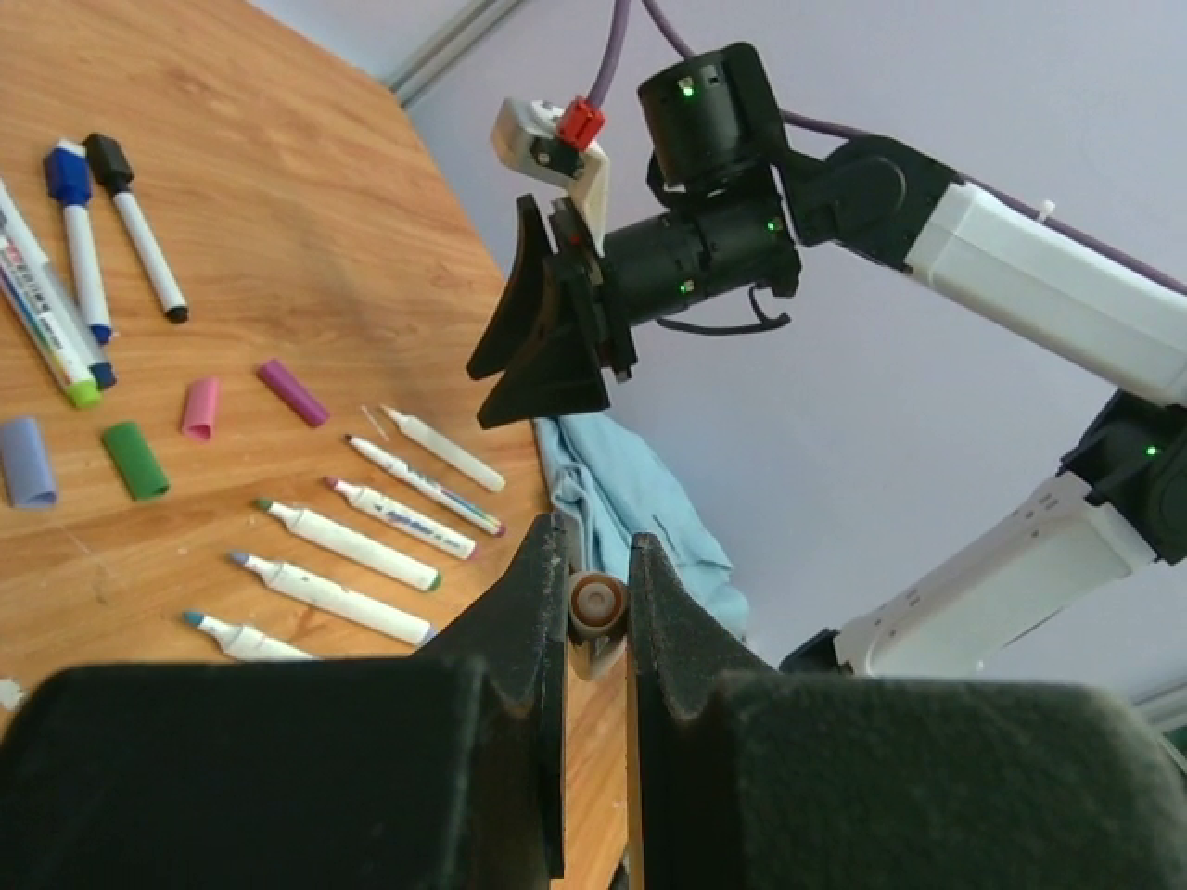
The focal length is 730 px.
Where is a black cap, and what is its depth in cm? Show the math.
Position in the image: (104, 156)
Opposite edges: (97, 133), (120, 192)
Span in pixels = √((120 - 97)² + (192 - 133)²) = 63 px
True span ≈ 3.0 cm
Distance = focal length × true span / span in pixels = 730 × 3.0 / 63 = 34.8 cm
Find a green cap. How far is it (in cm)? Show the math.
Position in the image: (145, 481)
Opposite edges: (115, 424), (154, 496)
Span in pixels = √((154 - 115)² + (496 - 424)²) = 82 px
True span ≈ 3.3 cm
Distance = focal length × true span / span in pixels = 730 × 3.3 / 82 = 29.4 cm
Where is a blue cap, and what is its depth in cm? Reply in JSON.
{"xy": [67, 175], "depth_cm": 31.9}
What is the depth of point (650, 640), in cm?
8.6
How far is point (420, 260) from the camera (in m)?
0.637
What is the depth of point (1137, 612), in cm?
72.2
